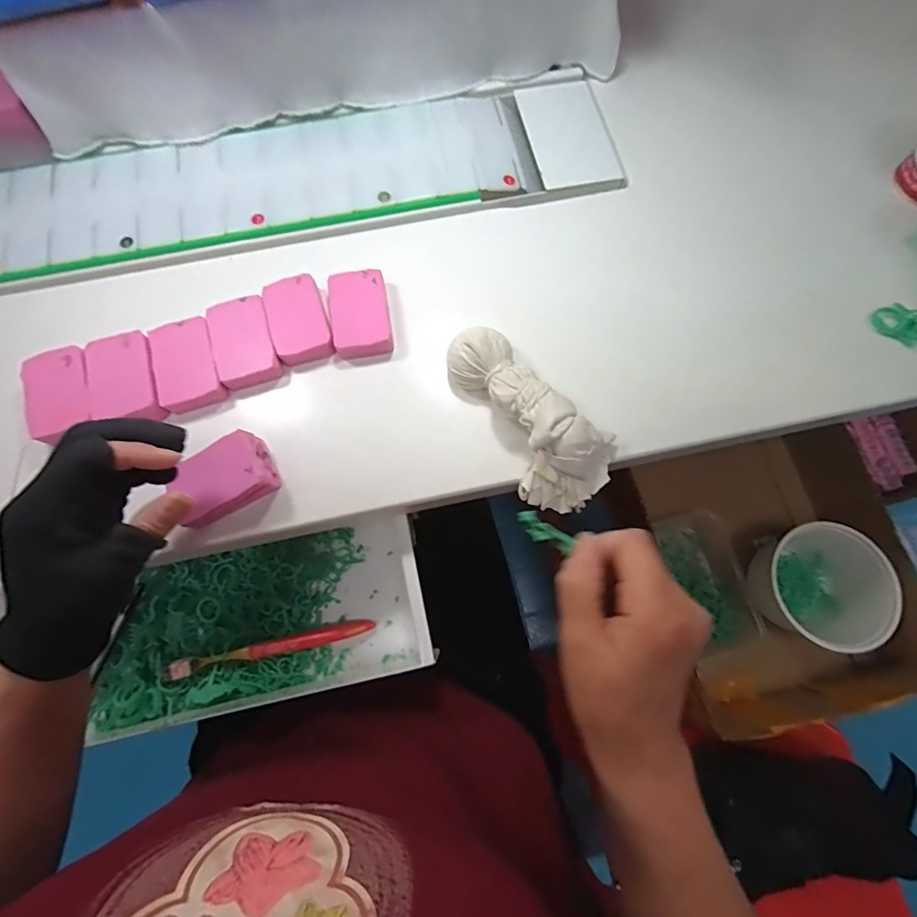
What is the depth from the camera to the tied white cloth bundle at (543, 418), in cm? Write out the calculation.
Edge pixels: (449, 346), (604, 486)
Physical size parallel to the image plane ≈ 15.4 cm
Apparent size = √((604 - 449)² + (486 - 346)²) = 209 px
Focal length ≈ 450 px
Depth = focal length · physical size / apparent size = 450 · 15.4 / 209 = 33.2 cm
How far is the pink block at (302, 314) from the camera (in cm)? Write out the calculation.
Edge pixels: (287, 278), (308, 362)
Physical size parallel to the image plane ≈ 7.1 cm
Apparent size = √((308 - 287)² + (362 - 278)²) = 87 px
Depth = focal length · physical size / apparent size = 450 · 7.1 / 87 = 36.7 cm
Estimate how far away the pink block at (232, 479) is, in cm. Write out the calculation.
Edge pixels: (169, 491), (264, 442)
Physical size parallel to the image plane ≈ 7.8 cm
Apparent size = √((264 - 169)² + (491 - 442)²) = 107 px
Depth = focal length · physical size / apparent size = 450 · 7.8 / 107 = 32.8 cm
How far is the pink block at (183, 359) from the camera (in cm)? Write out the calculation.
Edge pixels: (170, 323), (199, 409)
Physical size parallel to the image plane ≈ 7.2 cm
Apparent size = √((199 - 170)² + (409 - 323)²) = 91 px
Depth = focal length · physical size / apparent size = 450 · 7.2 / 91 = 35.6 cm
